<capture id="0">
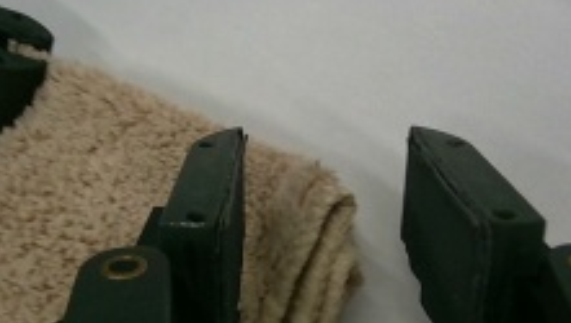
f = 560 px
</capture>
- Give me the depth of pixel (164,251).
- 2.9 in
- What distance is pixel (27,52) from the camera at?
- 6.0 in
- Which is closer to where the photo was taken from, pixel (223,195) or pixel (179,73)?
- pixel (223,195)
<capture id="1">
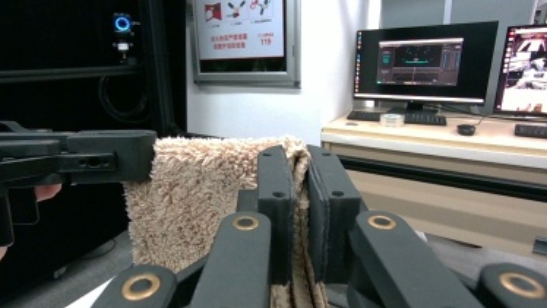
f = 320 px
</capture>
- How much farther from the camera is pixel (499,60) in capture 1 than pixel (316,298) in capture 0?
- 51.0 in
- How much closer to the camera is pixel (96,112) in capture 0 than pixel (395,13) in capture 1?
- 67.8 in
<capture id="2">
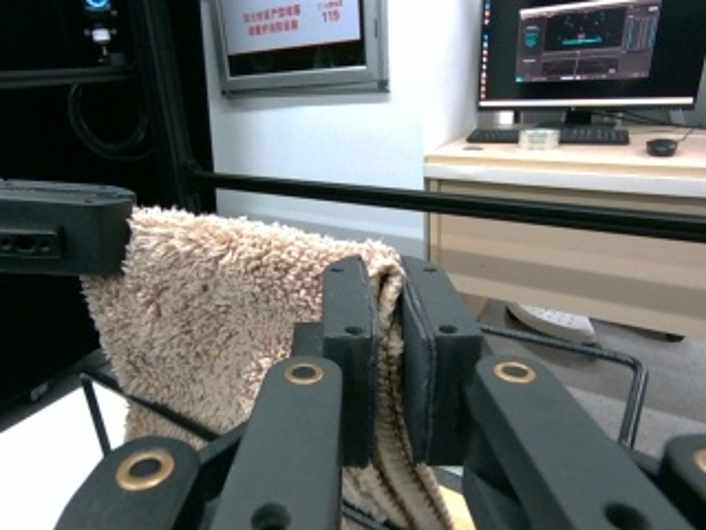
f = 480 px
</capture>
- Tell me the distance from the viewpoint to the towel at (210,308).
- 6.2 in
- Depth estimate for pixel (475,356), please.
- 3.2 in
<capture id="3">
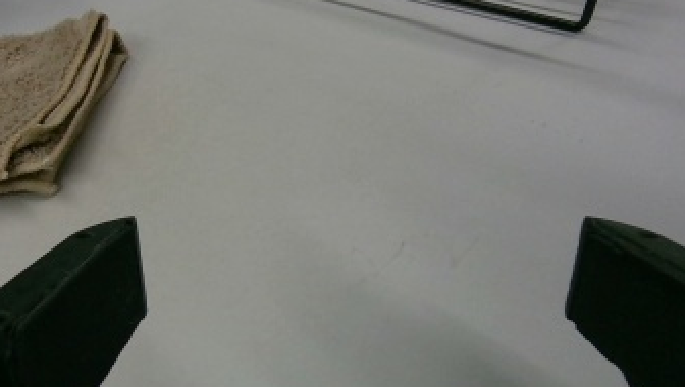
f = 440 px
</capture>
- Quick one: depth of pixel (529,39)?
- 8.9 in
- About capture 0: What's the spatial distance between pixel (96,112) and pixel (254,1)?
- 2.2 in
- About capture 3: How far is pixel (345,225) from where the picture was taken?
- 6.6 in
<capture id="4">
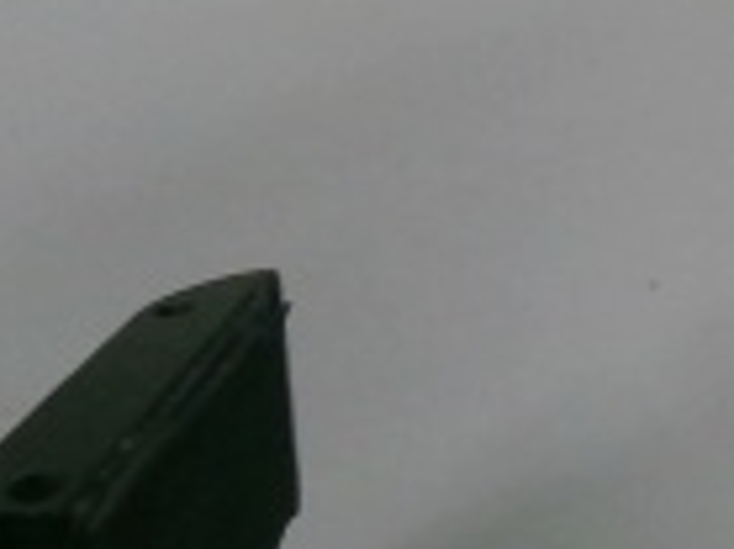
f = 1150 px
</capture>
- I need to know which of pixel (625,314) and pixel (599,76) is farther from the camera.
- pixel (599,76)
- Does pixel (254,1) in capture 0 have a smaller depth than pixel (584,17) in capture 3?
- yes
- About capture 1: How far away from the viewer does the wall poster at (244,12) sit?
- 57.5 in
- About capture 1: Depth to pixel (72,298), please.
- 56.9 in
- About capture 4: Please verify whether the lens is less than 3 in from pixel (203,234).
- no
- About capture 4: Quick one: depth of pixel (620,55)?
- 7.1 in
